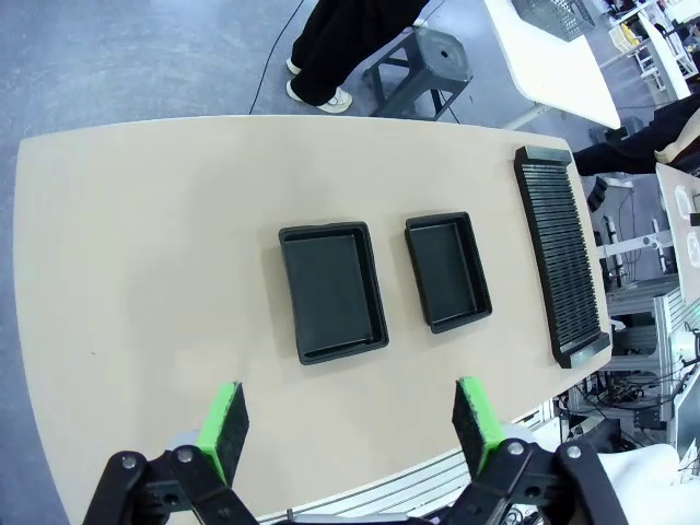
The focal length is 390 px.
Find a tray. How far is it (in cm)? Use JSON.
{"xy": [329, 259], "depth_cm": 58.9}
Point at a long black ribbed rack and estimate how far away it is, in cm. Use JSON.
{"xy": [576, 338], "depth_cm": 77.0}
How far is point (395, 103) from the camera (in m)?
1.591
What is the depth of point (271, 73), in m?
1.566
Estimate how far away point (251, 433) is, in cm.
50.4
